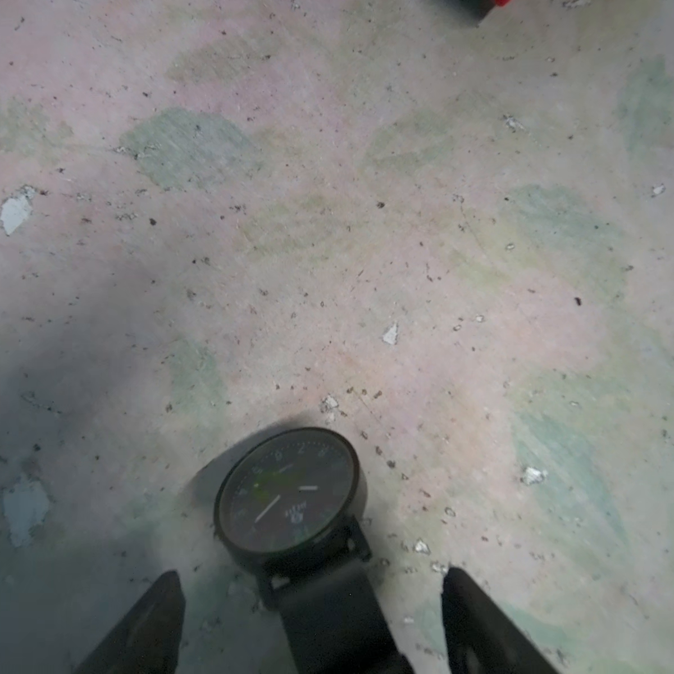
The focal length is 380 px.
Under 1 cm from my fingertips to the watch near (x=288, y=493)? Nope
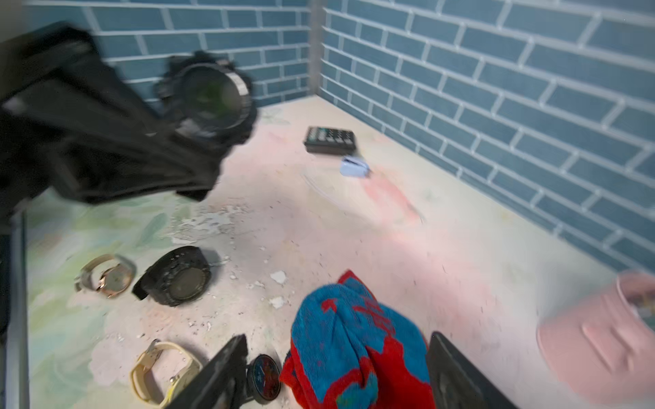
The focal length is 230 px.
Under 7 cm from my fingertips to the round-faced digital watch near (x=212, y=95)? Nope
